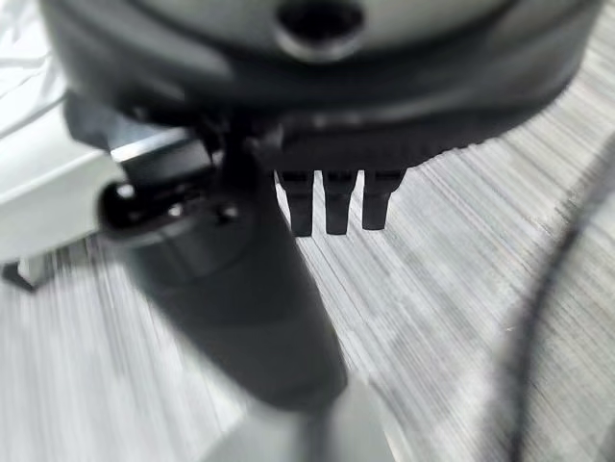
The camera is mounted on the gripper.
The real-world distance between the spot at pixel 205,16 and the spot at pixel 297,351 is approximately 8 cm.
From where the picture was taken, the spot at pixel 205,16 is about 4 cm away.
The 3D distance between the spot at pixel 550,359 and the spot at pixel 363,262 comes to 34 cm.
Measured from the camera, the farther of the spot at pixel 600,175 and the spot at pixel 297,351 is the spot at pixel 600,175.
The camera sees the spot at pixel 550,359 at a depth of 47 cm.
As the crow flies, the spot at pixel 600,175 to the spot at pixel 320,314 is 76 cm.
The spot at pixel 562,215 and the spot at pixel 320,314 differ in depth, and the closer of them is the spot at pixel 320,314.
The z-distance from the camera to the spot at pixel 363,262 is 59 cm.
